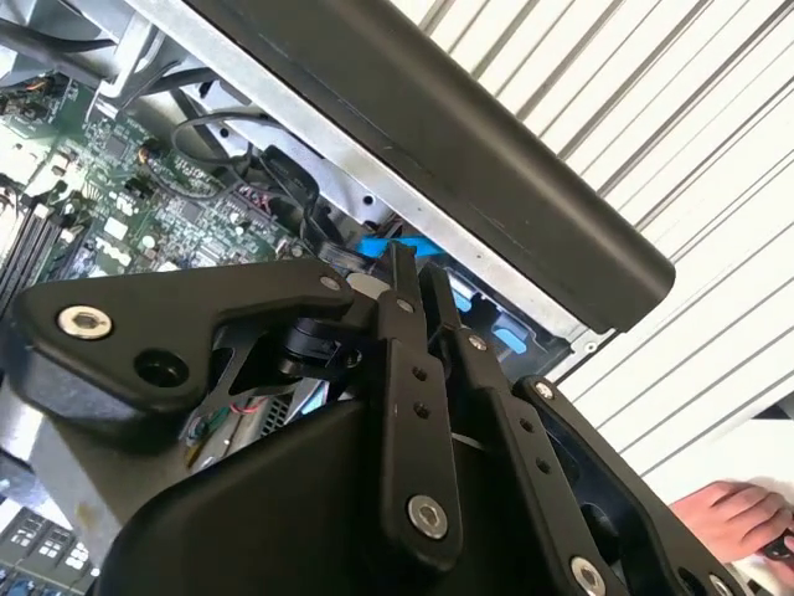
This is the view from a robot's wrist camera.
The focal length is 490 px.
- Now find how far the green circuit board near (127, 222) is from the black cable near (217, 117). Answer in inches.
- The Euclidean distance from the black cable near (217, 117) to the green circuit board near (127, 222) measures 6.2 inches.
